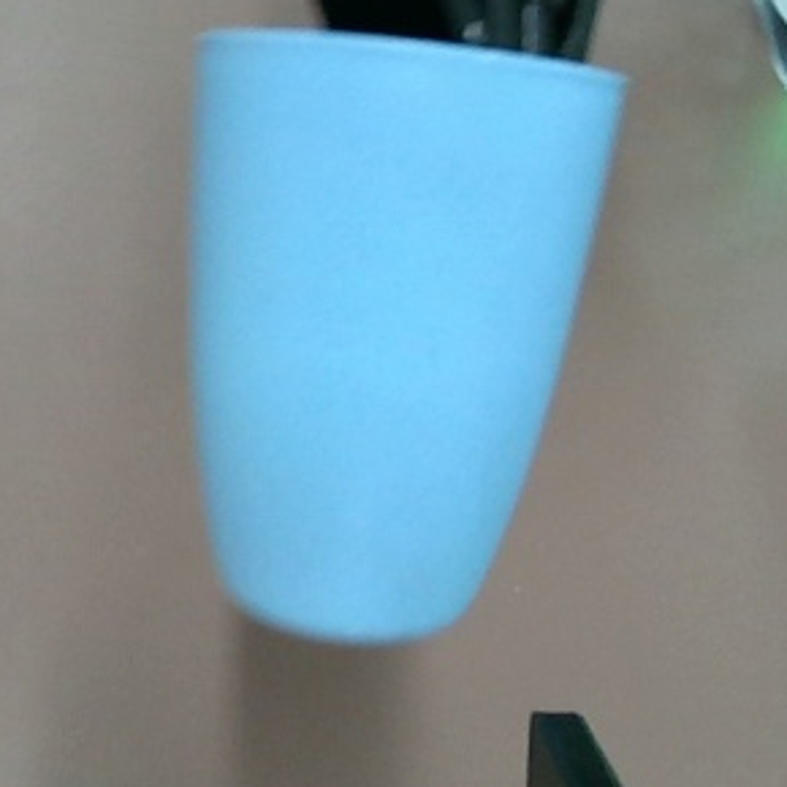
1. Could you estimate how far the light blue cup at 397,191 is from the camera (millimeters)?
The light blue cup at 397,191 has a depth from the camera of 171mm.
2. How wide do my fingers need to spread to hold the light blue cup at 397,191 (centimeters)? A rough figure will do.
The light blue cup at 397,191 has a width of 7cm.
